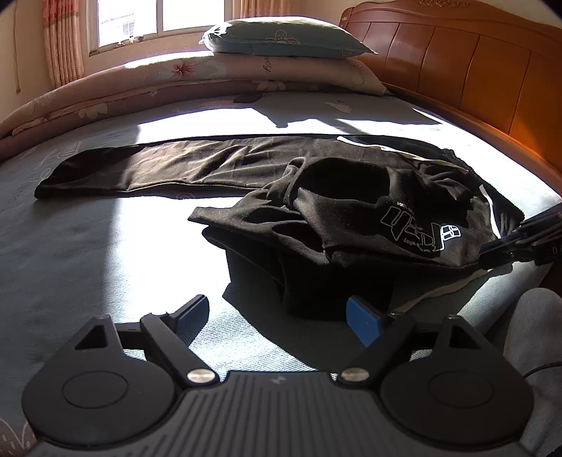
**What's the range from the camera to point (135, 106), in inches?**
31.0 inches

**How far off is point (302, 118) from point (476, 301), in inches?**
23.1 inches

**How far is point (161, 291) from where the picture was taken, in inches?**
8.8 inches

